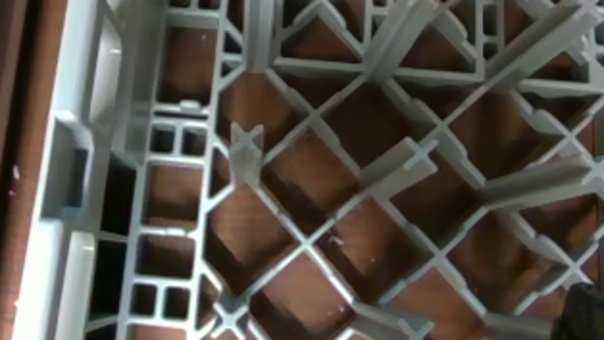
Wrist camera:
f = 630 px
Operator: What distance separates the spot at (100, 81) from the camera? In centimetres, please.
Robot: ~20.8 centimetres.
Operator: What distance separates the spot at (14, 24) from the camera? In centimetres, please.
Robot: ~27.7 centimetres.
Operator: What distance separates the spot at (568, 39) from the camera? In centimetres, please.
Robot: ~21.9 centimetres.
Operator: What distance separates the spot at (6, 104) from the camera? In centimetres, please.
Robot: ~27.2 centimetres.
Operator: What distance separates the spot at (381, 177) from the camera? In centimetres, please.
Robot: ~23.9 centimetres.
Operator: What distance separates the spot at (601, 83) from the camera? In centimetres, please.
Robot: ~28.2 centimetres.
